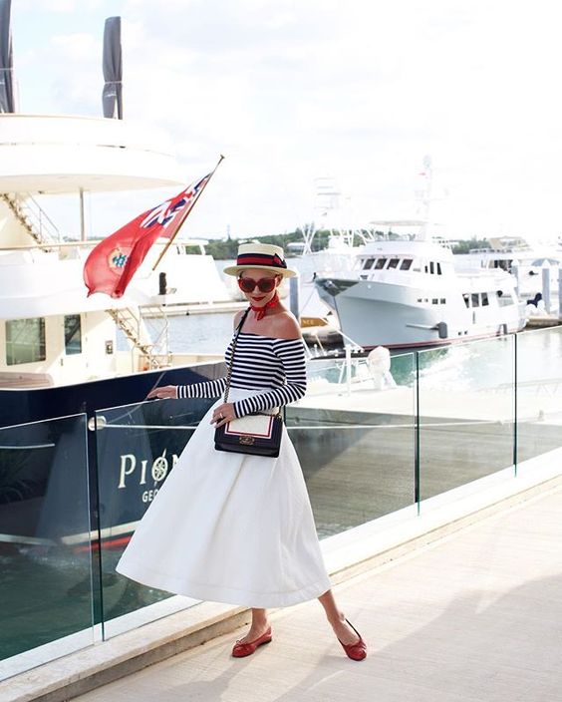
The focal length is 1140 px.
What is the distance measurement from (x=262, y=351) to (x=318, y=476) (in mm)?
2509

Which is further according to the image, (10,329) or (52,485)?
(10,329)

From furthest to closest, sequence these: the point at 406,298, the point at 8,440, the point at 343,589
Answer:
the point at 406,298 → the point at 343,589 → the point at 8,440

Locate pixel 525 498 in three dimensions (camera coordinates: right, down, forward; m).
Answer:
(1.66, 1.00, 7.71)

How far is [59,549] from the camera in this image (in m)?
4.91

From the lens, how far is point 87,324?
633 inches

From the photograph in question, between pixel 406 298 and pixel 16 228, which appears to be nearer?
pixel 16 228

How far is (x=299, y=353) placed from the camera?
15.2 feet

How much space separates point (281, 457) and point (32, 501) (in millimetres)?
1048

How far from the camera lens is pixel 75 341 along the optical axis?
15.9 metres

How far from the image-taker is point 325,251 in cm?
6369

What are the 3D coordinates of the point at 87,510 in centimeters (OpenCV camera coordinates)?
(-85, 70, 500)

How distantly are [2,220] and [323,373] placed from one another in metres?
10.2

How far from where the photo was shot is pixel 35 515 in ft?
15.3

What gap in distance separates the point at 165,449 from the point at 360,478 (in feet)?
6.05

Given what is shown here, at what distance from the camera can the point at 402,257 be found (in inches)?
2128

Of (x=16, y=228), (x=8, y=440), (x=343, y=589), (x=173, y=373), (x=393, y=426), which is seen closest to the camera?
(x=8, y=440)

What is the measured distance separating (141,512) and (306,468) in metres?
1.67

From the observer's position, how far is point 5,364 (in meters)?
14.8

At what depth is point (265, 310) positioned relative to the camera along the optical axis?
4.70 m

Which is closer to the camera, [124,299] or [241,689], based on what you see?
[241,689]

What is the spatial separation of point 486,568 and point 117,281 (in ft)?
25.6

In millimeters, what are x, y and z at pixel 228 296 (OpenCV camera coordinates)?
(-736, -764, 15969)
